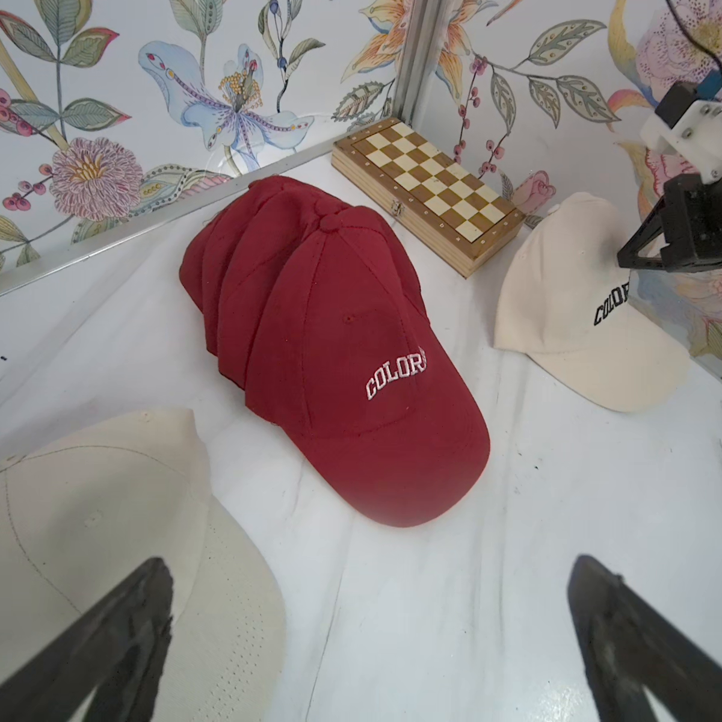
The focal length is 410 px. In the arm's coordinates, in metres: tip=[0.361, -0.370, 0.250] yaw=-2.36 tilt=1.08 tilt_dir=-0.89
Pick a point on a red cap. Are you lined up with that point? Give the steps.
Red cap: pixel (351, 377)
Where the gripper would land if it went straight down: (312, 624)
Offset right in the image ≈ 0.013 m
Offset up in the image ≈ 0.142 m
Image right, in the arm's axes = (cos(yaw), sin(yaw)) = (cos(-2.36), sin(-2.36)) = (-0.710, -0.704)
Image up, in the arm's axes = (-sin(yaw), cos(yaw)) = (0.704, -0.710)
Move = offset right × image right + offset up × image up = 0.013 × (-0.710, -0.704) + 0.142 × (0.704, -0.710) = (0.091, -0.110) m
Goal = tip + move = (0.361, -0.370) + (0.091, -0.110) = (0.452, -0.480) m
Distance to move = √(0.091² + (-0.110)²) = 0.143 m
Lined up (within 0.02 m)? 0.143 ≥ 0.02, so no
